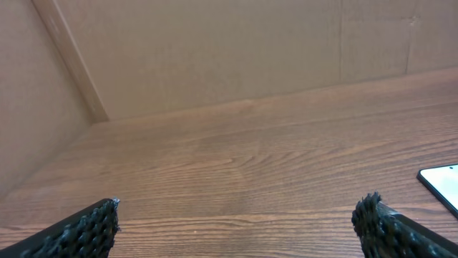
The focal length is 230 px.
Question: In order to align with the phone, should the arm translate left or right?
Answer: Right

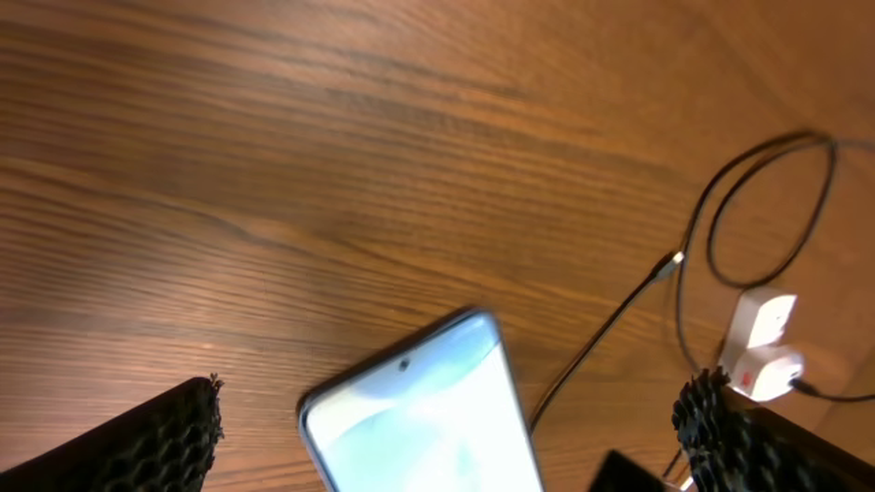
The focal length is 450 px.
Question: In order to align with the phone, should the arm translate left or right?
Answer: Left

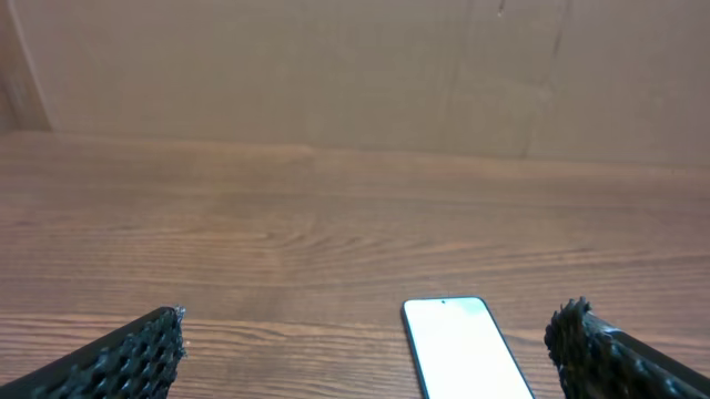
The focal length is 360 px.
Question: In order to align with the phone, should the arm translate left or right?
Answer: Right

